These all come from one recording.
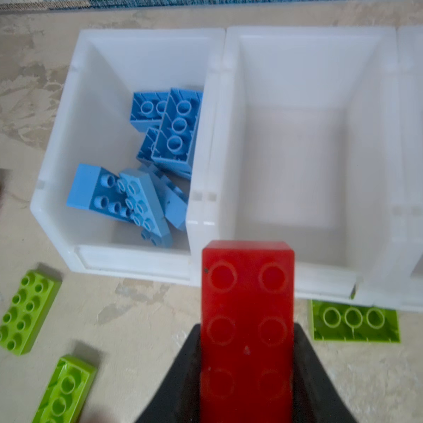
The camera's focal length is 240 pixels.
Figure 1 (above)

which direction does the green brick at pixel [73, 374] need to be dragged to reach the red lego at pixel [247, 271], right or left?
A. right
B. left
A. right
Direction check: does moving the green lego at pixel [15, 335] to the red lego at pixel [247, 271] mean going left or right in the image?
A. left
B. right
B. right
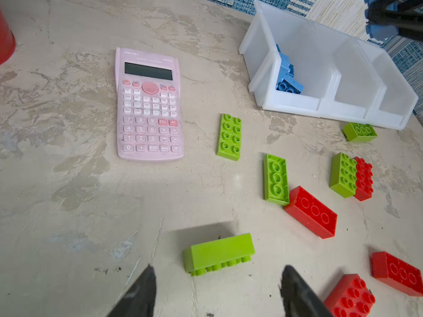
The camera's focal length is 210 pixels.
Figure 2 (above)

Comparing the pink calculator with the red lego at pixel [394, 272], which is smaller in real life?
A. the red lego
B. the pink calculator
A. the red lego
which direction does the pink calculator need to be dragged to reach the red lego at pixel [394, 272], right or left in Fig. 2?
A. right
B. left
A. right
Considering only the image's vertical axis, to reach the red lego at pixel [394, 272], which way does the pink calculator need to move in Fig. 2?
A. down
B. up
A. down
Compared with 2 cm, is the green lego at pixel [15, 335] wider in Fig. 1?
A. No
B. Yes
B. Yes
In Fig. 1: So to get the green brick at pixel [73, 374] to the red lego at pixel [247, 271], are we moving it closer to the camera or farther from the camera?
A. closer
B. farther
A. closer
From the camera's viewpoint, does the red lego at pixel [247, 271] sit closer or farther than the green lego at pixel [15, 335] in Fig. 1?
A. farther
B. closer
B. closer
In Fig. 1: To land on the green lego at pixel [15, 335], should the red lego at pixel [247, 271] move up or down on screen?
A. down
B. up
A. down
